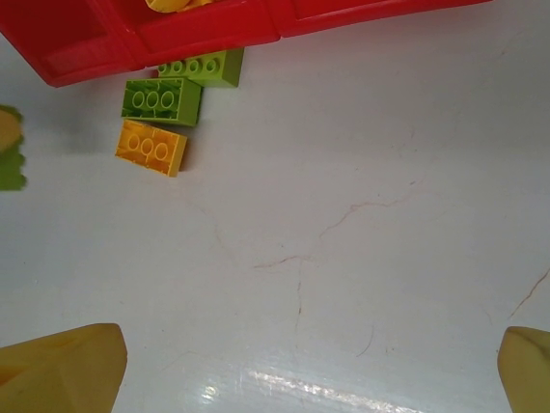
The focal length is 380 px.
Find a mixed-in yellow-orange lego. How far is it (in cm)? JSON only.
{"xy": [152, 148], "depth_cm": 28.4}
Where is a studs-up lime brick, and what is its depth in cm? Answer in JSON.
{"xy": [217, 68], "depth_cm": 26.2}
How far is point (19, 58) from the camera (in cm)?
41.8
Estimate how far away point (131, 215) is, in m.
0.32
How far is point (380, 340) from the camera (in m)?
0.22
